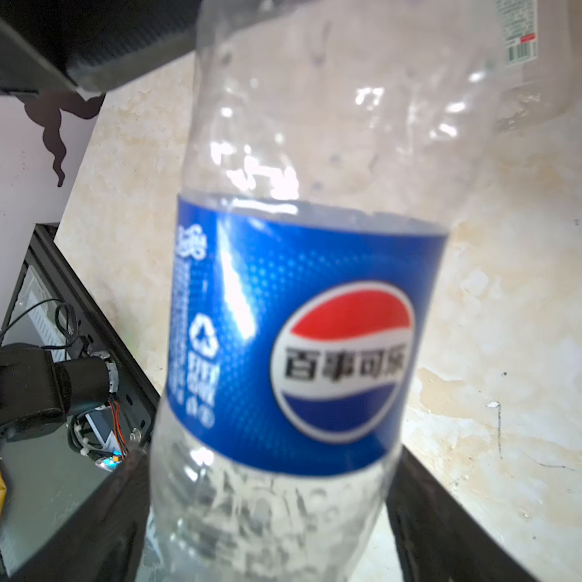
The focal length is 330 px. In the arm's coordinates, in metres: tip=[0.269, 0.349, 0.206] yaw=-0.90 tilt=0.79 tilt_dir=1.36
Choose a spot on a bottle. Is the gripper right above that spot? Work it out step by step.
Bottle: at (532, 21)
Going straight down, the gripper lands at: (393, 369)
Error right in the picture ≈ 0.091 m
Error up in the picture ≈ 0.181 m
Picture right, in the arm's axes = (cos(yaw), sin(yaw)) = (cos(-0.90), sin(-0.90)) = (0.622, -0.783)
Picture up, in the arm's axes = (-sin(yaw), cos(yaw)) = (0.783, 0.622)
Move = error right · picture right + error up · picture up = 0.091 · (0.622, -0.783) + 0.181 · (0.783, 0.622) = (0.198, 0.041) m
Target = tip + move = (0.269, 0.349) + (0.198, 0.041) = (0.467, 0.390) m
Length of the move = √(0.198² + 0.041²) = 0.202 m
Lined up (within 0.02 m)? 0.202 ≥ 0.02, so no
